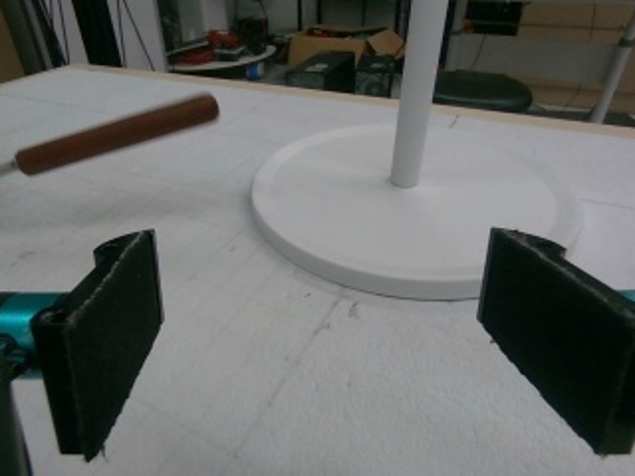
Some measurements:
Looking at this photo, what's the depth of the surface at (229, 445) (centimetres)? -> 15.5 centimetres
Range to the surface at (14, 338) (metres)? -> 0.067 metres
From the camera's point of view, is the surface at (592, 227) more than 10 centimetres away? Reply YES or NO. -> YES
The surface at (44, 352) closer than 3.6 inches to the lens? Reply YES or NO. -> YES
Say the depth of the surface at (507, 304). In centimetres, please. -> 9.6 centimetres
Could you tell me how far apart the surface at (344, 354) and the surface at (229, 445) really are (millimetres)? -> 62 millimetres
